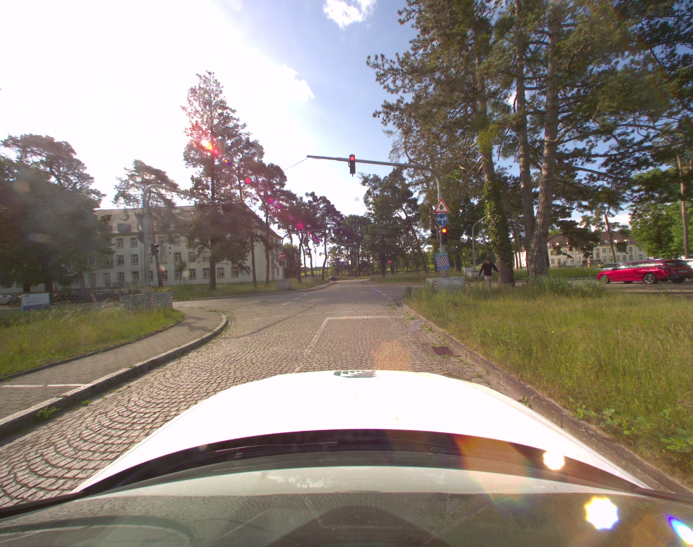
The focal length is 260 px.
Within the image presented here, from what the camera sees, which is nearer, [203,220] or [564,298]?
[564,298]

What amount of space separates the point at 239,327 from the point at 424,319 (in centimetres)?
621

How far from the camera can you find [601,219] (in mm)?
70341

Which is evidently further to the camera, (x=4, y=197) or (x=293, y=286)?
(x=293, y=286)

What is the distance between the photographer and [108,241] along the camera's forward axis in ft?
93.3

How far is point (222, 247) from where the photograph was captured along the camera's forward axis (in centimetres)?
2533

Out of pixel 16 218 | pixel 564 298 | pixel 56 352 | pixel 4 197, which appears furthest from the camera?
pixel 16 218

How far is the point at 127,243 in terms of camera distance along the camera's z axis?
53.2 meters

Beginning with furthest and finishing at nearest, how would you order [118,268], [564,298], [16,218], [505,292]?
1. [118,268]
2. [16,218]
3. [505,292]
4. [564,298]

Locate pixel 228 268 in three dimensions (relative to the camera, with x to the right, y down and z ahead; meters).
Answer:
(-25.14, -0.61, 53.01)

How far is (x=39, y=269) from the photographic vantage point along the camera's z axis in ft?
78.9

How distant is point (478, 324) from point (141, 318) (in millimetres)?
10568

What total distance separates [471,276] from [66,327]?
102 ft

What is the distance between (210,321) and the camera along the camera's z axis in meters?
9.83

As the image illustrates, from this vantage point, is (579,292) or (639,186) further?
(639,186)

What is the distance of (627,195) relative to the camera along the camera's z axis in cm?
1331

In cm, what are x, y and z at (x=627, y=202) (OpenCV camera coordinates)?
(1451, -362, 1364)

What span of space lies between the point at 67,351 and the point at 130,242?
6253 cm

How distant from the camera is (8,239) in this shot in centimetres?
2037

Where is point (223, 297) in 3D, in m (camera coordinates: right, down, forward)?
(-11.37, 2.26, 23.03)

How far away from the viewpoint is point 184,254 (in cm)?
5310

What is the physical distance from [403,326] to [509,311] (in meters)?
2.87

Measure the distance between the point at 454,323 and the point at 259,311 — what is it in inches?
383
